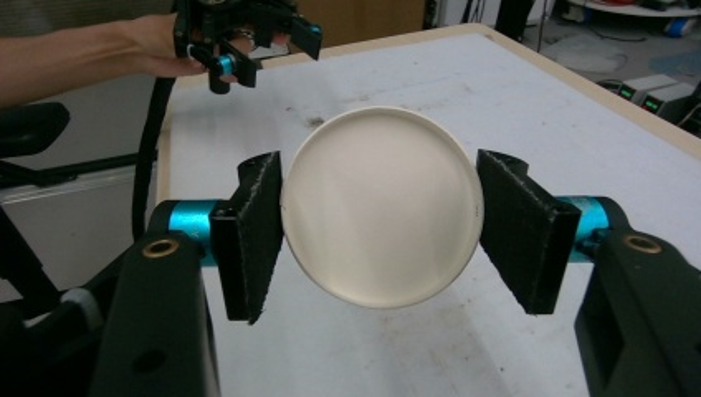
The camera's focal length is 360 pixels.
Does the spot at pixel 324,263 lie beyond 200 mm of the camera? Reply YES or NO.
NO
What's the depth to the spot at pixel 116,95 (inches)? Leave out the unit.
73.8
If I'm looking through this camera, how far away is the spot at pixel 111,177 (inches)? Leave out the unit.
55.2
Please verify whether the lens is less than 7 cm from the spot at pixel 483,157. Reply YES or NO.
NO
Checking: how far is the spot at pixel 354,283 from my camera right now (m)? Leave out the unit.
0.098
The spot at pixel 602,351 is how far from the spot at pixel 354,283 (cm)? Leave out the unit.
5.6
